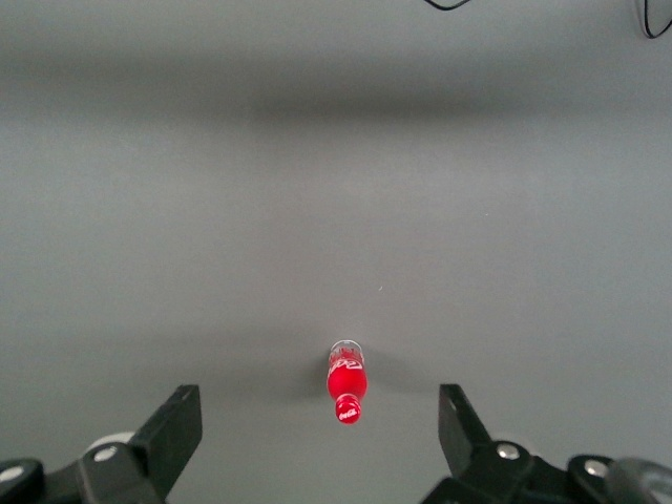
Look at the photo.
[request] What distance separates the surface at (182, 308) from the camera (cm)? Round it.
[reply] ~63 cm
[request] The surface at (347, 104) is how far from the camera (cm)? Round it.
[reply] ~61 cm
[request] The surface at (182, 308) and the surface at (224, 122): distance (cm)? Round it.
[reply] ~28 cm
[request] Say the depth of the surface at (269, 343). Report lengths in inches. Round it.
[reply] ~25 in
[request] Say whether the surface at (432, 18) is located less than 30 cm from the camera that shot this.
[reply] No
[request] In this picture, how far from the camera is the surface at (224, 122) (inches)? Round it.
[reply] ~24 in
